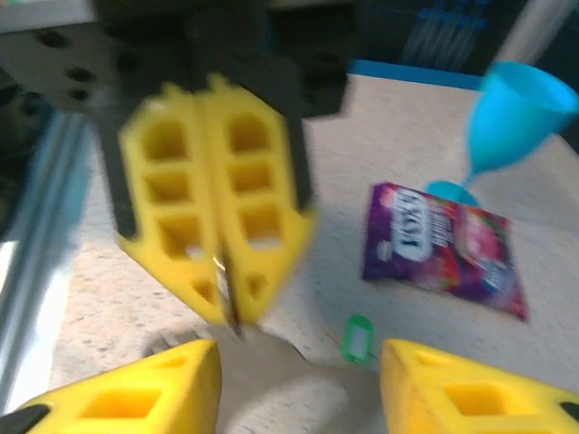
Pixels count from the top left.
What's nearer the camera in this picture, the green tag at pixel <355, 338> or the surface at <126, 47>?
The surface at <126, 47>.
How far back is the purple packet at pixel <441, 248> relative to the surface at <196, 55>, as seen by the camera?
Approx. 30.2 centimeters.
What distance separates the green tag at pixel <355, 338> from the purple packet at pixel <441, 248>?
Approx. 12.9 centimeters.
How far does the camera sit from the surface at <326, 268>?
Approx. 39.9 centimeters.
